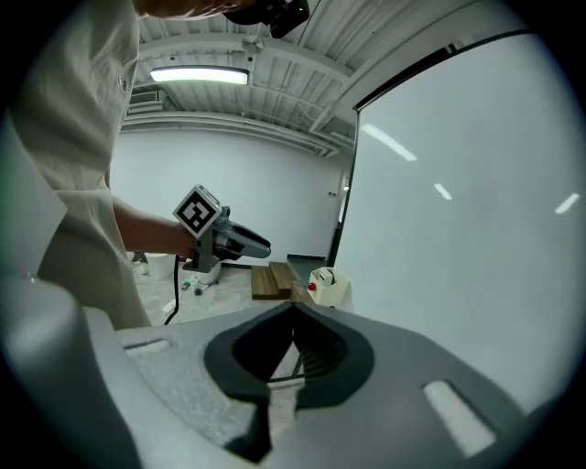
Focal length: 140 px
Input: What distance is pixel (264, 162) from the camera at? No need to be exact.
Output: approximately 2.4 m
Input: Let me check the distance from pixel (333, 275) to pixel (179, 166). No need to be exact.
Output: approximately 2.9 m
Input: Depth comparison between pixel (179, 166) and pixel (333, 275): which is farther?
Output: pixel (179, 166)
